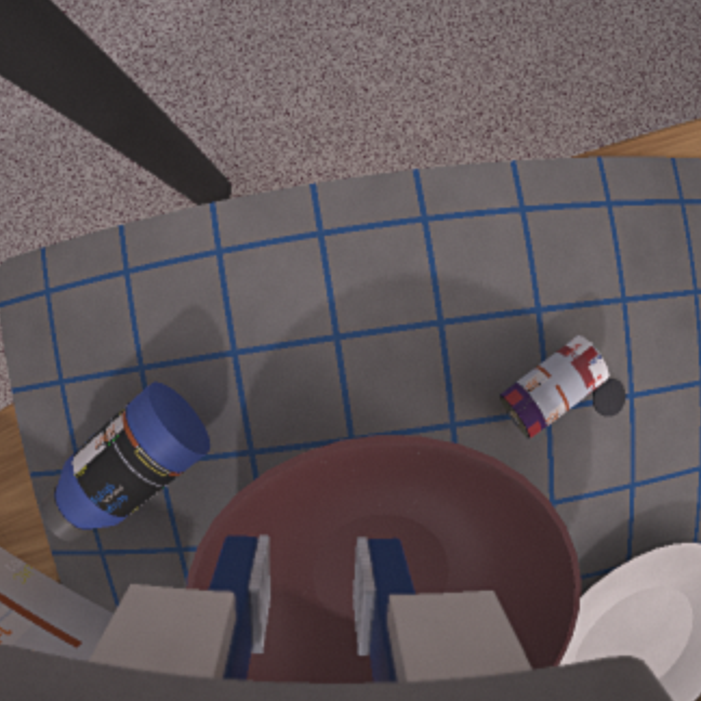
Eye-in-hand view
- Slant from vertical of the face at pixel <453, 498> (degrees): 54
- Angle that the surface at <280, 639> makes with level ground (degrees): 41
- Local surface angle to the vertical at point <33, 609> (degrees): 0
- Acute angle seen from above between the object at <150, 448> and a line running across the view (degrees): 38
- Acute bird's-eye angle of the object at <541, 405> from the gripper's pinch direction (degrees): 37
